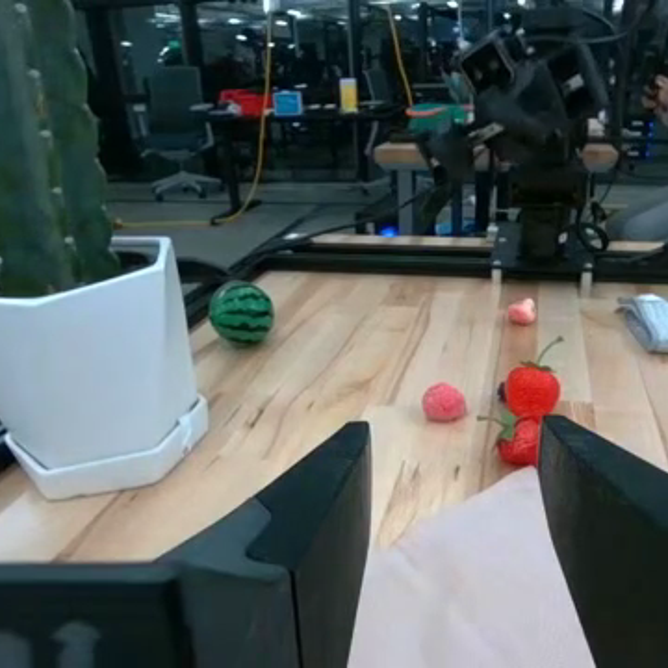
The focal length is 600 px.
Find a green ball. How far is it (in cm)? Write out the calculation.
Position in the image: (240, 310)
Edge pixels: (211, 297), (271, 327)
Span in pixels = √((271 - 211)² + (327 - 297)²) = 67 px
Real span ≈ 6.3 cm
Distance from the camera = focal length · real span / span in pixels = 600 · 6.3 / 67 = 56.4 cm
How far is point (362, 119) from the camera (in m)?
3.440
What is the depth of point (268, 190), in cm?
445.3
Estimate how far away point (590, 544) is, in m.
0.083
